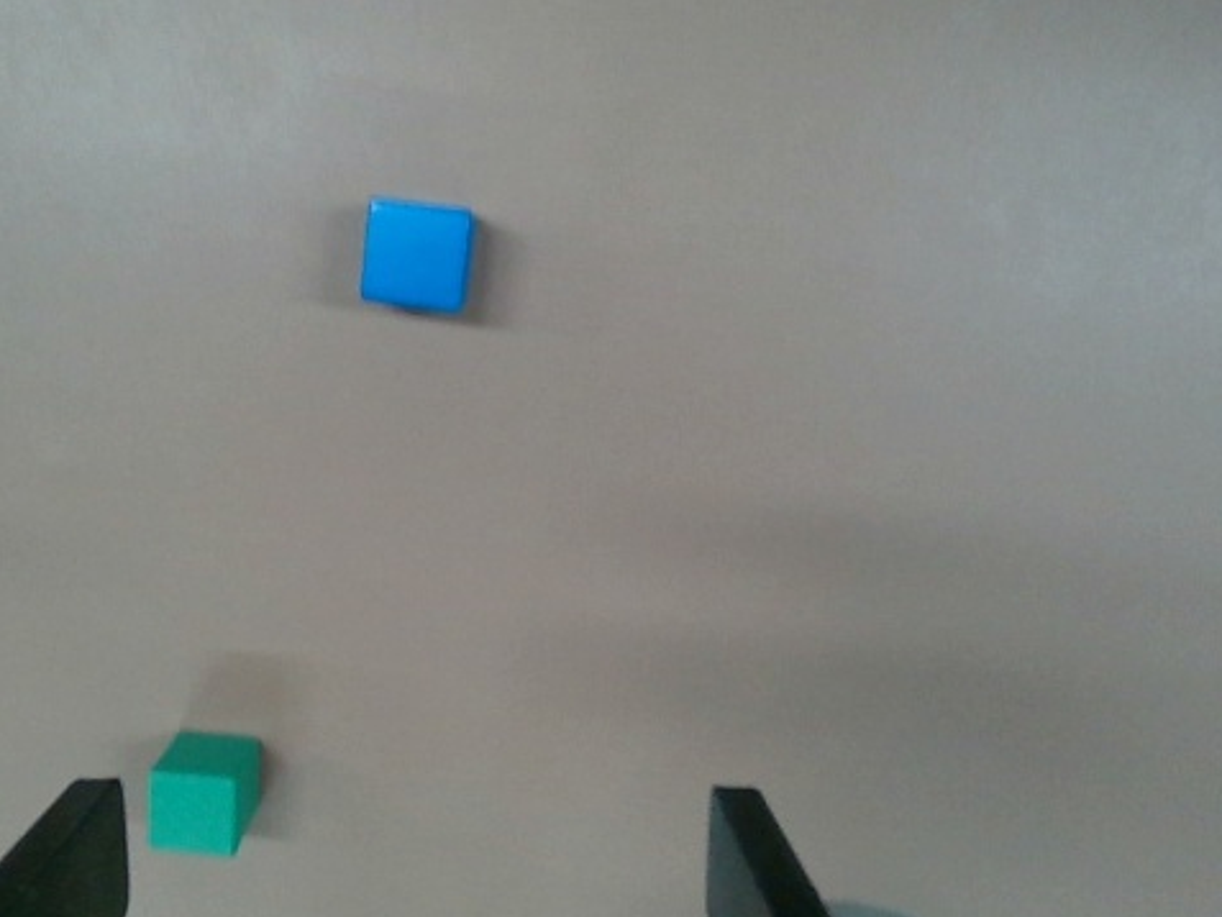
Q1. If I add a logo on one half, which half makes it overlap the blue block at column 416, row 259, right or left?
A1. left

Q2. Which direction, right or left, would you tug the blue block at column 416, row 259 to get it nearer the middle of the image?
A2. right

